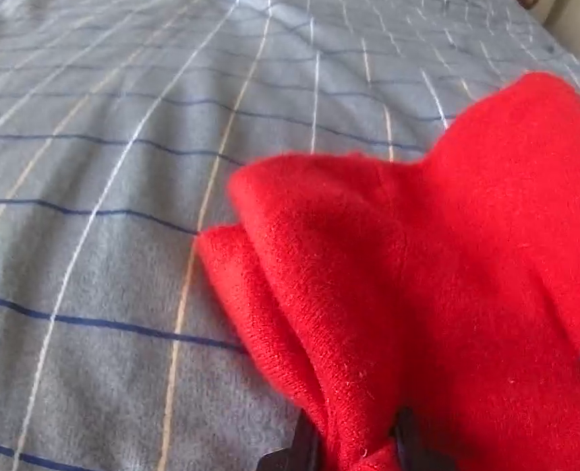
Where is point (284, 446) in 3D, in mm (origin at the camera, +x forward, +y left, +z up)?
(121, 3, -67)

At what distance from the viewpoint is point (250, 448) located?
4.67 inches

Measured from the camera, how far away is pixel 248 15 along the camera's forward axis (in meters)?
0.41

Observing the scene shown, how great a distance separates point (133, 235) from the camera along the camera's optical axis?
17.1 cm

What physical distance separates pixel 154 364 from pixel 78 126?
6.34 inches

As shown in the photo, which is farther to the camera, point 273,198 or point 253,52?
point 253,52

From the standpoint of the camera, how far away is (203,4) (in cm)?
43.4

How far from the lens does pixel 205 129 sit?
233mm

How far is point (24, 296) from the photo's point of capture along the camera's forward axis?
0.14m

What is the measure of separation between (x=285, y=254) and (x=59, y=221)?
0.371ft

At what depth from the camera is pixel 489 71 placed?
1.429ft

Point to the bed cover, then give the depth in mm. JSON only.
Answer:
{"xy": [88, 133], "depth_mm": 215}

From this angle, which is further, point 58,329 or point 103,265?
point 103,265

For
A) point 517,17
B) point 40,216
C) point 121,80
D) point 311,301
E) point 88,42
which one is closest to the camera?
point 311,301

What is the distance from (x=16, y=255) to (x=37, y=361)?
2.10 inches

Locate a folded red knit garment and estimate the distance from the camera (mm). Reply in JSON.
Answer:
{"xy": [460, 296], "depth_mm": 139}

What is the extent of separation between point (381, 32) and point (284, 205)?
0.41 metres

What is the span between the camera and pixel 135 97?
0.25 m

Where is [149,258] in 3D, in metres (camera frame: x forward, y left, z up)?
(0.165, 0.058, -0.008)
